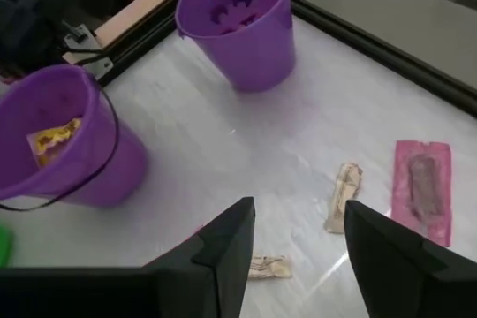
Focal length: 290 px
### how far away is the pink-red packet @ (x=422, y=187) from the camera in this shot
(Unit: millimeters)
294 millimetres

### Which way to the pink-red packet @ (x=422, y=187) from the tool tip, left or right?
right

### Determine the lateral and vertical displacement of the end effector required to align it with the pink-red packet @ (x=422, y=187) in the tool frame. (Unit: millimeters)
right 141 millimetres and down 74 millimetres

